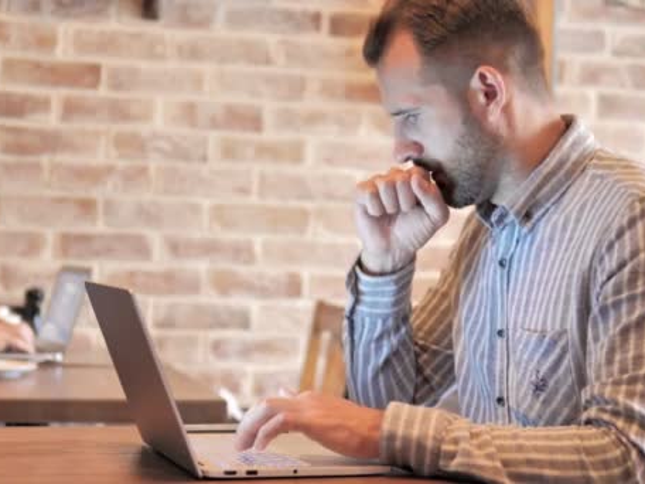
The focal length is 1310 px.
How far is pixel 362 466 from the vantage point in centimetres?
146

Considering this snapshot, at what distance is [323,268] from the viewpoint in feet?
12.5

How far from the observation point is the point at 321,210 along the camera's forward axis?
3786 millimetres

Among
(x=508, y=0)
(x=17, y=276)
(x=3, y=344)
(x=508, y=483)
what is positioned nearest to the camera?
(x=508, y=483)

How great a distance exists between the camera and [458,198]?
1791 millimetres

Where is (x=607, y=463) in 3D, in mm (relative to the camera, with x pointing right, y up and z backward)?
(301, -234, -1383)

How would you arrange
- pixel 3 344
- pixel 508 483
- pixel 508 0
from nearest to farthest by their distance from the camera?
pixel 508 483
pixel 508 0
pixel 3 344

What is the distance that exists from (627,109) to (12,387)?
2211 mm

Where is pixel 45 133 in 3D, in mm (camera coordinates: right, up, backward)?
(-770, 301, -3674)

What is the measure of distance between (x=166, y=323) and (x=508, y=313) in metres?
2.12

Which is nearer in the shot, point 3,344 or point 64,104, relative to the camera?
point 3,344

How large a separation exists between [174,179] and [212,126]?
7.2 inches

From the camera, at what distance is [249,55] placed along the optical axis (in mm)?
3750

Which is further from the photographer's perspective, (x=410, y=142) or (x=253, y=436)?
(x=410, y=142)

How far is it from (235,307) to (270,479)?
238 cm

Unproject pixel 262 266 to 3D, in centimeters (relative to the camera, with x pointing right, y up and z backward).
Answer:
(-17, -7, -377)

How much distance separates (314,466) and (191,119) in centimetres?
238

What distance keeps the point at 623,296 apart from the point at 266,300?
2.36 meters

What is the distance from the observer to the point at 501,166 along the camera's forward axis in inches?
69.4

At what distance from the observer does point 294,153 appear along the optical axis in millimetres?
3773

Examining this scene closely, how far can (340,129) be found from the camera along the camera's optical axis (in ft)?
12.4

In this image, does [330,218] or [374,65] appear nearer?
[374,65]

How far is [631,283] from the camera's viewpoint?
1.48 meters
